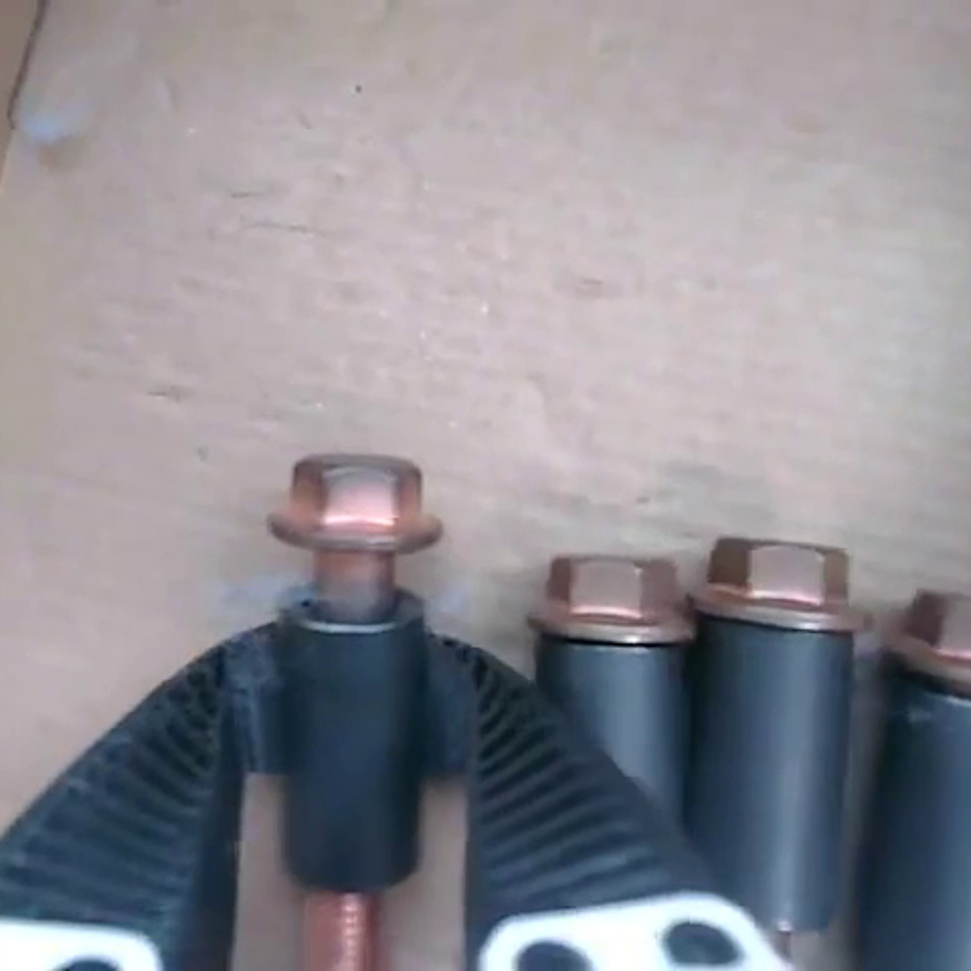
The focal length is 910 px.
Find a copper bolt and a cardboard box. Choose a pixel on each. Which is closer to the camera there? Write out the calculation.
Copper bolt: pixel (599, 597), depth ~ 11.2 cm
Cardboard box: pixel (676, 274), depth ~ 13.3 cm
Comparison: 11.2 < 13.3
Answer: copper bolt
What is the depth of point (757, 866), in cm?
10.9
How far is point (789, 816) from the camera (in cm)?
10.9
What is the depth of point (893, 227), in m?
0.129
